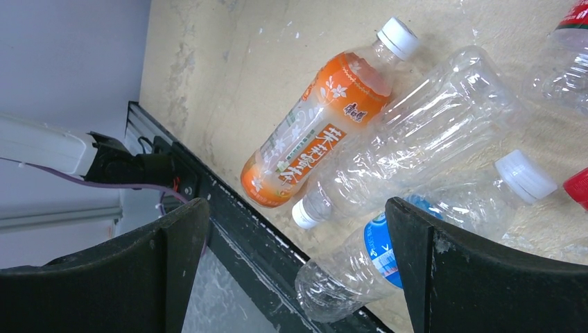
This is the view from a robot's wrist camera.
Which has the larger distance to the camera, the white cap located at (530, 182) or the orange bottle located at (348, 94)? The orange bottle is the farther one.
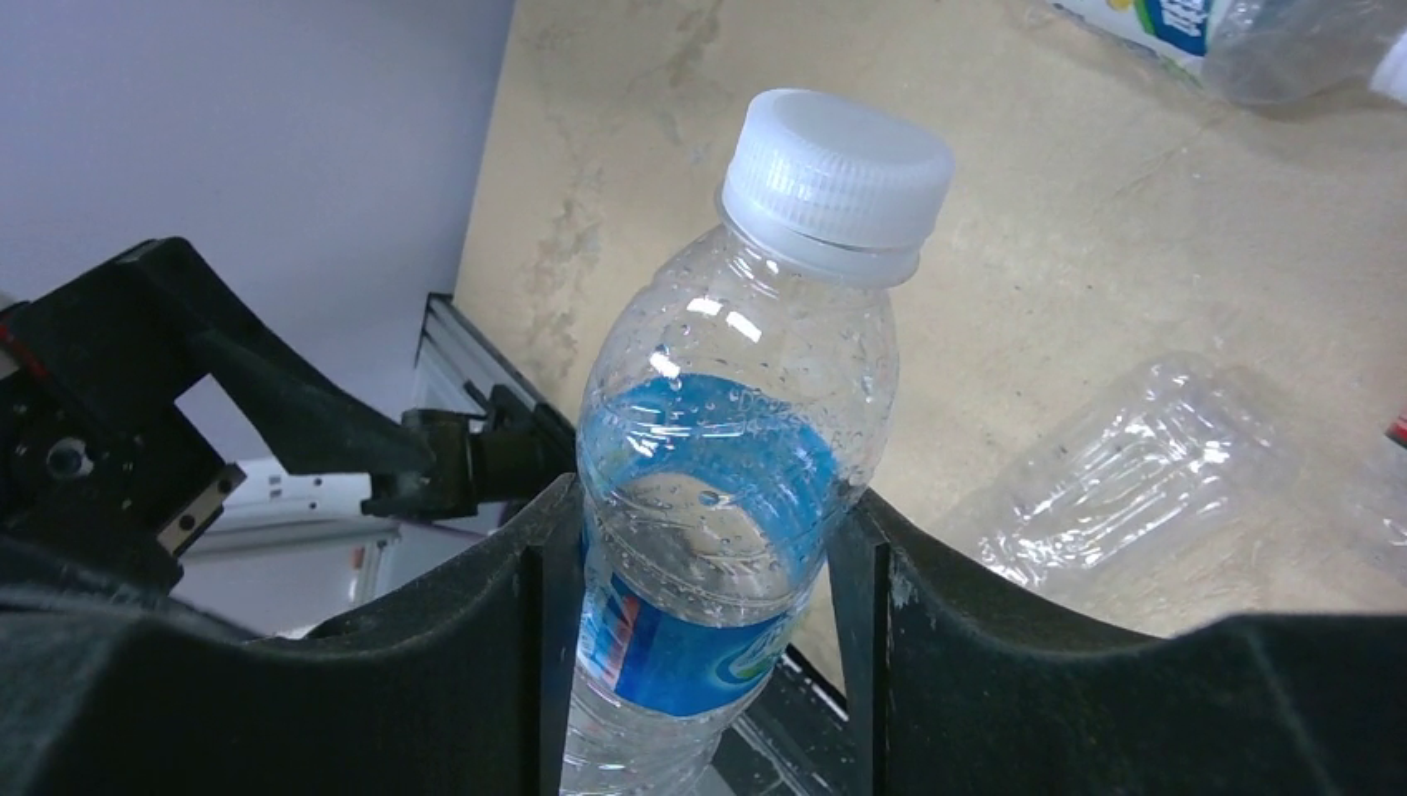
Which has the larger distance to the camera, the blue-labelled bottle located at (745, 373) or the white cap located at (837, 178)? The blue-labelled bottle is the farther one.
